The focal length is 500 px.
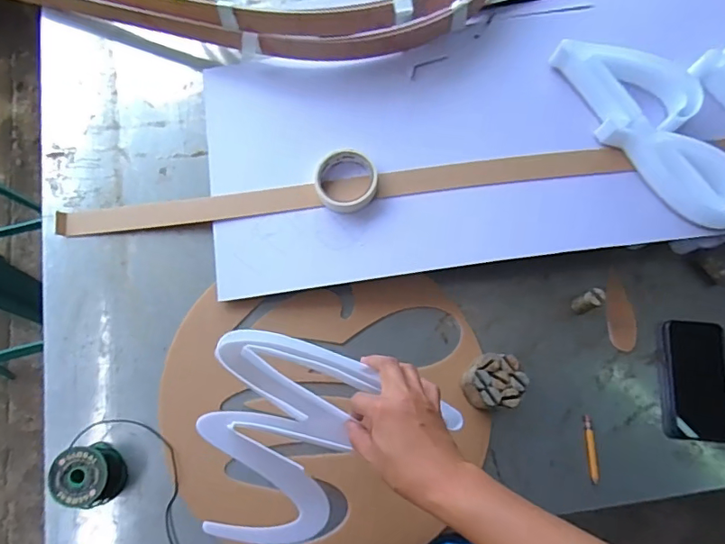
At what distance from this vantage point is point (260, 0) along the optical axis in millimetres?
860

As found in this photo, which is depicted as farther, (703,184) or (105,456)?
(703,184)

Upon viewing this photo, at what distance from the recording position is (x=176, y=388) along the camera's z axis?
667mm

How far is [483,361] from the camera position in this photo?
0.668 m

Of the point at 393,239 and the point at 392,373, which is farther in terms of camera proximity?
the point at 393,239

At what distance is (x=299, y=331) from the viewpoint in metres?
0.708

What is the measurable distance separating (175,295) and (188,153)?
23.4 cm

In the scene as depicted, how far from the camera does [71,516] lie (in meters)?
0.605

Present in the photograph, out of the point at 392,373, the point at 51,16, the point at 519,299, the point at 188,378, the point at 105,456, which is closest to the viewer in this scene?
the point at 392,373

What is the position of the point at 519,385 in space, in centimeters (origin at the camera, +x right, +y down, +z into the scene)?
(20.2, 14.9, 66.0)

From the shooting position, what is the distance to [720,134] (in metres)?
0.781

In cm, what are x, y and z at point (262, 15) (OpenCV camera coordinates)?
(-14.7, -37.3, 74.3)

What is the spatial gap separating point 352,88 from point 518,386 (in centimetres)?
51.4

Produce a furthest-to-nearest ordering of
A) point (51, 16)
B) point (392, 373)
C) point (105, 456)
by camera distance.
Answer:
1. point (51, 16)
2. point (105, 456)
3. point (392, 373)

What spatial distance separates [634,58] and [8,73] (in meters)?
1.892

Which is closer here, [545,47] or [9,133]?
[545,47]

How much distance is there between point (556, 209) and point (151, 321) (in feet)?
1.958

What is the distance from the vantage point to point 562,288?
0.755 metres

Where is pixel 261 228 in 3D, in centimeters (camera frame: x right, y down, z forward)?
(-14.7, -6.2, 72.3)

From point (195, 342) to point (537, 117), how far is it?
606 millimetres

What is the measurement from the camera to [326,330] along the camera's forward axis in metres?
0.713

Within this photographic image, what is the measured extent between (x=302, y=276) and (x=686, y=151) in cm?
55.0

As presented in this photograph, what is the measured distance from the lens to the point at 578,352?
28.95 inches
